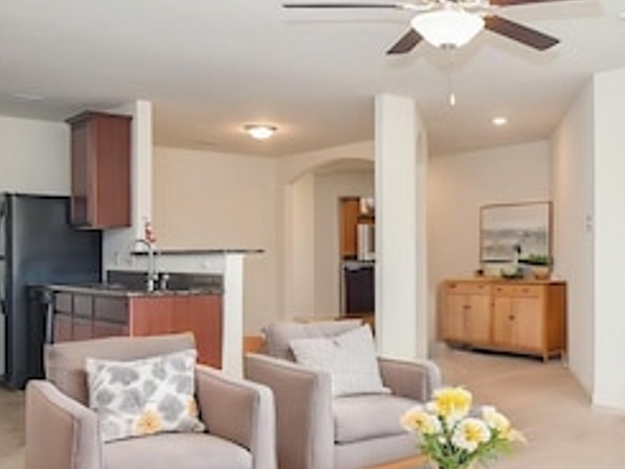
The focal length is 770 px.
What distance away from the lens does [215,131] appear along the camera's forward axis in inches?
326

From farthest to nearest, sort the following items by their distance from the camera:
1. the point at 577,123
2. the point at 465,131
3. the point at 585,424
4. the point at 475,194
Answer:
the point at 475,194, the point at 465,131, the point at 577,123, the point at 585,424

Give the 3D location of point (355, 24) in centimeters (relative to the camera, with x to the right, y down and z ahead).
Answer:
(26, -115, 427)

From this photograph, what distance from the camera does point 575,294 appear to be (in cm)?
639

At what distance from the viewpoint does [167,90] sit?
6.35 m

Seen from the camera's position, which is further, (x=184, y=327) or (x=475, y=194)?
(x=475, y=194)

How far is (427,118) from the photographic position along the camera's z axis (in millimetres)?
7045

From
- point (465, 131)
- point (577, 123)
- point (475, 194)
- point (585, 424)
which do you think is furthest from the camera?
point (475, 194)

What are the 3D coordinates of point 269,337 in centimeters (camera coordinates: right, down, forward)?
(-19, 54, 417)

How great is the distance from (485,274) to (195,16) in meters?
5.29

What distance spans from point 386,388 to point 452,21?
2.01m

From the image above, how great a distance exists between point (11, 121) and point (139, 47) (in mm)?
3197

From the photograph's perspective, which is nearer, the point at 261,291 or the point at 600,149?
the point at 600,149

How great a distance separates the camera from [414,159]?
636cm

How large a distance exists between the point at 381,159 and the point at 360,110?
876 mm

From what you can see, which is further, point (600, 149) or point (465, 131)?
point (465, 131)

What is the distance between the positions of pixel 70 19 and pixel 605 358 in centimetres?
392

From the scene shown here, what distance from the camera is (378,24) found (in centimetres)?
425

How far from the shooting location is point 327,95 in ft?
20.4

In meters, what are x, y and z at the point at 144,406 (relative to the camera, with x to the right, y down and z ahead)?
(-0.64, 0.70, 3.38)

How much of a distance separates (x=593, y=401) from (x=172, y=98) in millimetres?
4102

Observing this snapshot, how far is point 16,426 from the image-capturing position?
18.7ft

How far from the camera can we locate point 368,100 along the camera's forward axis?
6.35 metres
